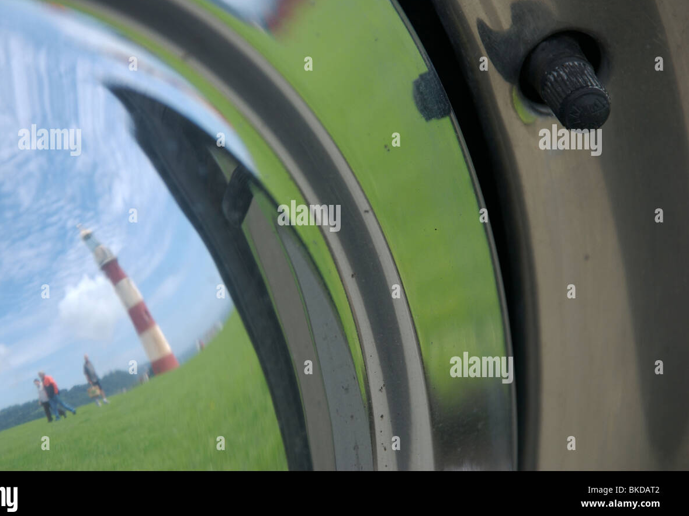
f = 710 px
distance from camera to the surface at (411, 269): 12.3 centimeters
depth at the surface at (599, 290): 12.2 centimeters
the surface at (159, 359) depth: 12.2 centimeters
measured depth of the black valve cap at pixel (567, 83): 11.1 centimeters
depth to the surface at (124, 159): 12.2 centimeters
